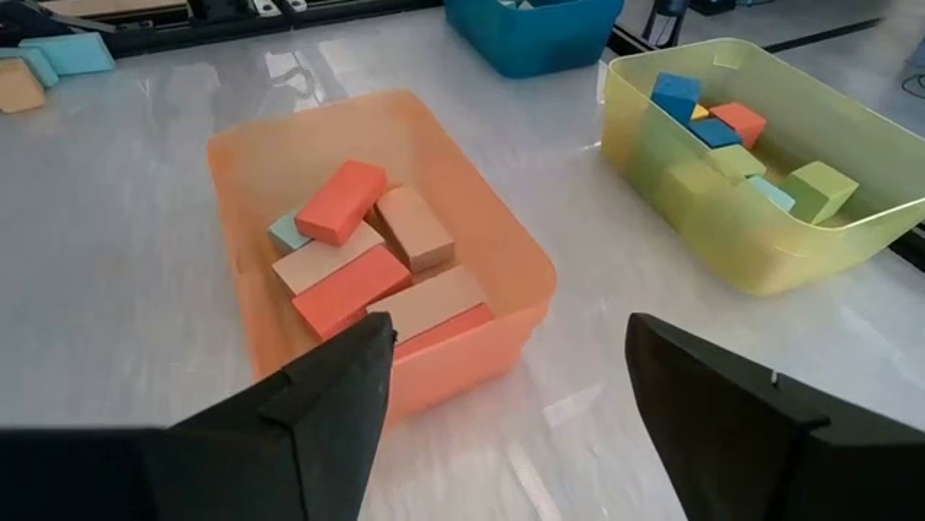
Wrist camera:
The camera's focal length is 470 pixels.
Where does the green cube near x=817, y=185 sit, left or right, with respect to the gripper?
right
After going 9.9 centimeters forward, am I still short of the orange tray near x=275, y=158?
yes
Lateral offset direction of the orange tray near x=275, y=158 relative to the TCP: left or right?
left
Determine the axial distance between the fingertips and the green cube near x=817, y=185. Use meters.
0.202 meters
